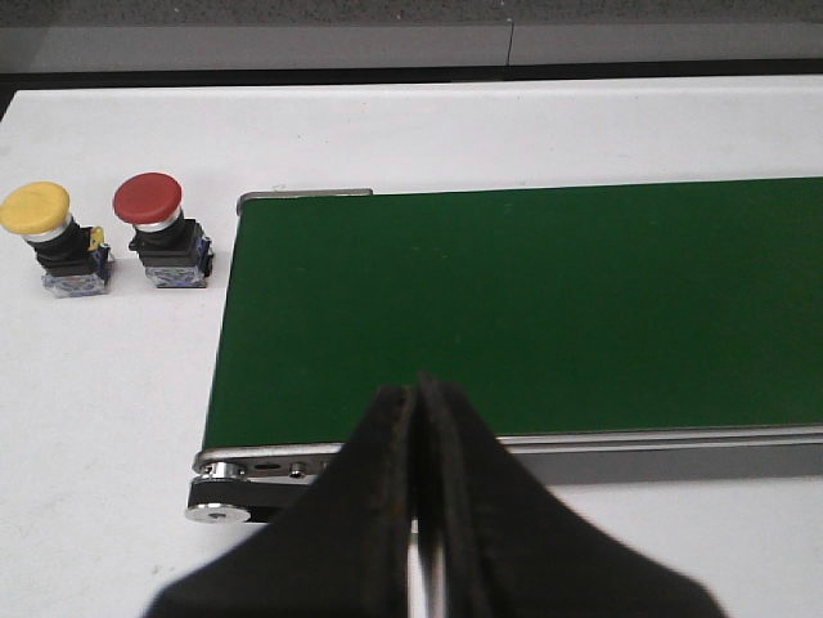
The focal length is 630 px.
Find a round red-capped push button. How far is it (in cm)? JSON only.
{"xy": [147, 198], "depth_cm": 36.3}
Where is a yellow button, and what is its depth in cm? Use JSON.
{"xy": [35, 209], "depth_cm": 35.9}
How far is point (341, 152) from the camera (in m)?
0.49
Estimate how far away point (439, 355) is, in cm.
31.0
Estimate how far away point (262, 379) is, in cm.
30.4
